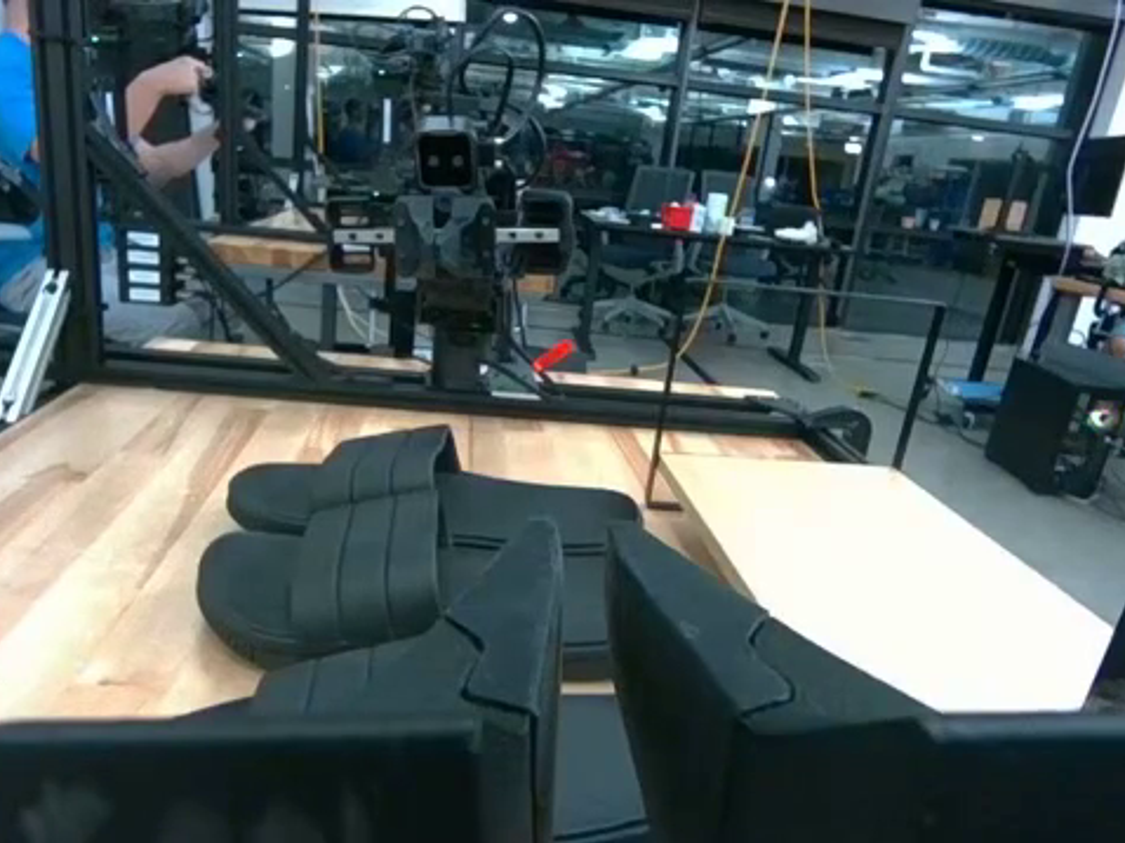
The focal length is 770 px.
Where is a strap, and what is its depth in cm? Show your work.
Pixel: (380, 467)
Edge pixels: (317, 478), (456, 450)
Apparent size = sqrt((456 - 317)**2 + (478 - 450)**2) = 142 px
True size ~ 9.7 cm
Depth = focal length * true size / apparent size = 770 * 9.7 / 142 = 52.6 cm
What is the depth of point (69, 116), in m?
0.645
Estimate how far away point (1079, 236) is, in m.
3.835
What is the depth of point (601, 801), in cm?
30.5
